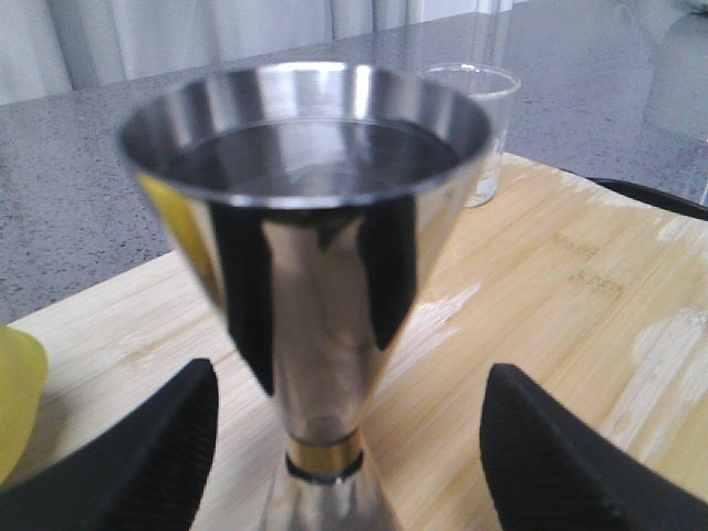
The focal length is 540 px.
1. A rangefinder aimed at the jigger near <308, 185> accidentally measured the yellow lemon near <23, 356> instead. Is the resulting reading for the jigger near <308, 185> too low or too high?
Too high
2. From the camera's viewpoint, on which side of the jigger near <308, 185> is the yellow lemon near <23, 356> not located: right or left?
Right
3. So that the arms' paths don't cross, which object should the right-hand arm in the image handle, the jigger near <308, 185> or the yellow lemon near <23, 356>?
The jigger
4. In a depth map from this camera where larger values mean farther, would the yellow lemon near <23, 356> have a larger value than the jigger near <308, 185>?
Yes
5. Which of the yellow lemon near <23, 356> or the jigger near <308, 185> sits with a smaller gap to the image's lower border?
The yellow lemon
